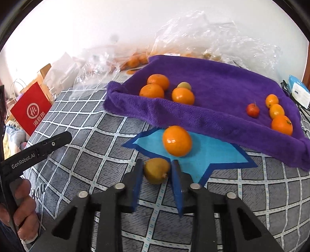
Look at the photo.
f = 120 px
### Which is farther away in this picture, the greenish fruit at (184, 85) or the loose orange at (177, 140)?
The greenish fruit

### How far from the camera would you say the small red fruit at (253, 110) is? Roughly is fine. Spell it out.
Fifteen centimetres

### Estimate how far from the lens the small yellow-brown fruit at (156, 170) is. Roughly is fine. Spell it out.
Ten centimetres

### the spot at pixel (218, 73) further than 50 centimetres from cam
No

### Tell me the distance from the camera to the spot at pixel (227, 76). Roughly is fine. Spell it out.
Twenty-four centimetres

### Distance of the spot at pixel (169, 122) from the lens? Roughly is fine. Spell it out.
Sixteen centimetres

